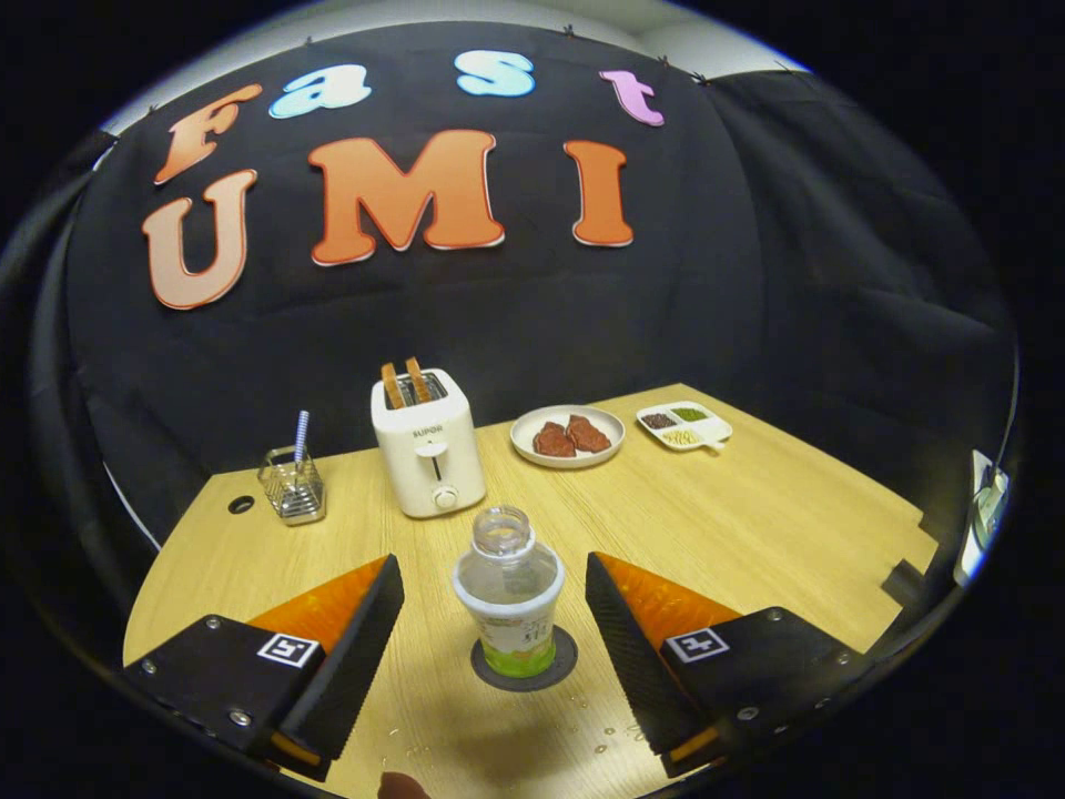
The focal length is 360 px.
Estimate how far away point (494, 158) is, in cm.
55.1
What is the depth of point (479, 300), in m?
0.669
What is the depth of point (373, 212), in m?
0.536
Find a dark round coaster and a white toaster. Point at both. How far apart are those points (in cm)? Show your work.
Dark round coaster: at (566, 650), depth ≈ 26.5 cm
White toaster: at (427, 428), depth ≈ 41.6 cm
Difference in the image plane ≈ 27.4 cm
Depth difference = 41.6 − 26.5 = 15.1 cm
Distance = √(difference in the image plane² + depth difference²) = √(27.4² + 15.1²) = 31.3 cm
